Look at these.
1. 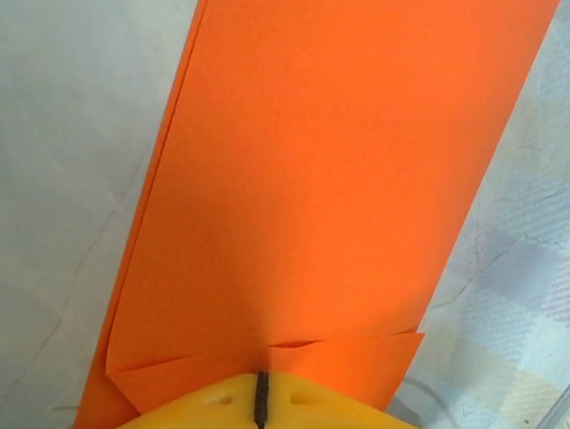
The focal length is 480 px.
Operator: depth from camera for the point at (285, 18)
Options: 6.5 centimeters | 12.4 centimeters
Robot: 6.5 centimeters
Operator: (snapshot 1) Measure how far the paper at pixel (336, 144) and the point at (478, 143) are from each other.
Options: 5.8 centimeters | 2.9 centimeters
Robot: 5.8 centimeters
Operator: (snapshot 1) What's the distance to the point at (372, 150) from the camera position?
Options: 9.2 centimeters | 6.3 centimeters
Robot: 9.2 centimeters
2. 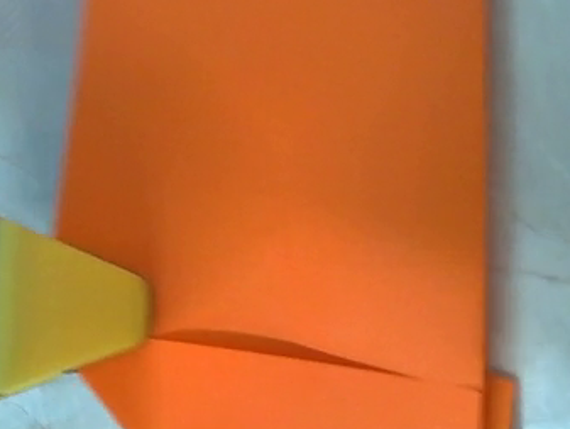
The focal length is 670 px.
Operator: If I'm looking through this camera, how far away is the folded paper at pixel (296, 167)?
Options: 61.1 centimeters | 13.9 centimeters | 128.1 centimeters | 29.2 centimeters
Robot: 13.9 centimeters
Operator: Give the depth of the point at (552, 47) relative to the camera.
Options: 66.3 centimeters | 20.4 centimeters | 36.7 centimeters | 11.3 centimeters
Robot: 11.3 centimeters
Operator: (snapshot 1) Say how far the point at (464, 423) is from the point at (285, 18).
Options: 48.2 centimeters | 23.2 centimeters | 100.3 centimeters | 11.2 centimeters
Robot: 23.2 centimeters
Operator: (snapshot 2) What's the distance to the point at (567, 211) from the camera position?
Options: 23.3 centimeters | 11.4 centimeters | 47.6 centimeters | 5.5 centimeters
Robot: 11.4 centimeters
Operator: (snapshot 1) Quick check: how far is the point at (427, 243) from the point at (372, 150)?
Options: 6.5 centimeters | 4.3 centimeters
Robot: 4.3 centimeters
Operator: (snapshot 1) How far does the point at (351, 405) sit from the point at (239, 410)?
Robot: 1.8 centimeters
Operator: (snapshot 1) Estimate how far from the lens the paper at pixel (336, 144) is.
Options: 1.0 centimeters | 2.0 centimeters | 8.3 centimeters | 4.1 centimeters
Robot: 8.3 centimeters
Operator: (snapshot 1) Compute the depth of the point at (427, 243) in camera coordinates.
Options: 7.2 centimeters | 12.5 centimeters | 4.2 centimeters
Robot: 12.5 centimeters
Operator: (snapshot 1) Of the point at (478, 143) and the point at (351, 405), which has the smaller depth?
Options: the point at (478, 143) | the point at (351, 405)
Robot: the point at (351, 405)
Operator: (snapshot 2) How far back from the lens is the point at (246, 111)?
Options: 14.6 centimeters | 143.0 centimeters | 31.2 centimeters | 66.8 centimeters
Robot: 14.6 centimeters
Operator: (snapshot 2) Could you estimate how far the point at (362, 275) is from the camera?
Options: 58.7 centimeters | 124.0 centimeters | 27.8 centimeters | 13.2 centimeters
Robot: 13.2 centimeters
